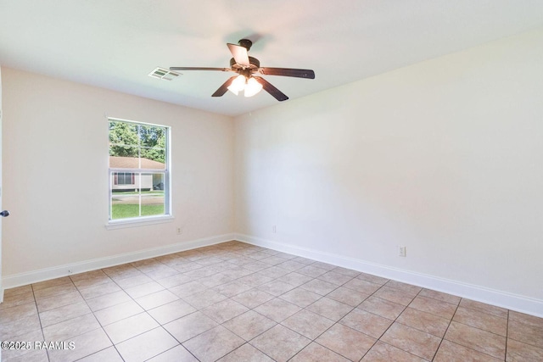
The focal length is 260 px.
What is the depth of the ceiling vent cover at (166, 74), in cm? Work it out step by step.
Endpoints: (148, 75), (180, 74)
True span ≈ 40.1 cm
Apparent span = sqrt((180 - 148)^2 + (75 - 74)^2) = 32 px
Distance = focal length * true span / apparent span = 260 * 40.1 / 32 = 325.8 cm
